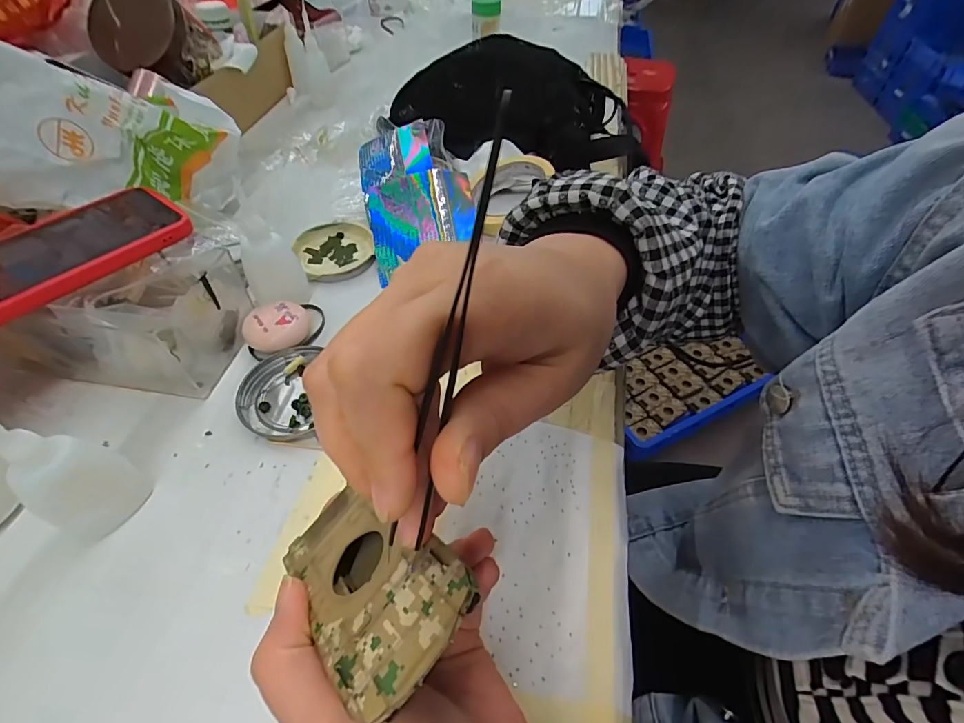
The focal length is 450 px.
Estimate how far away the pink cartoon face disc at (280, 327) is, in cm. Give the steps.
Edges: (241, 327), (311, 327)
Actual span ≈ 5.5 cm
Apparent span = 311 - 241 = 70 px
Depth = focal length × actual span / apparent span = 450 × 5.5 / 70 = 35.4 cm
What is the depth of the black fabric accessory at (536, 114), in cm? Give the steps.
Edges: (389, 120), (647, 155)
Actual span ≈ 32.4 cm
Apparent span = √((647 - 389)² + (155 - 120)²) = 260 px
Depth = focal length × actual span / apparent span = 450 × 32.4 / 260 = 56.1 cm
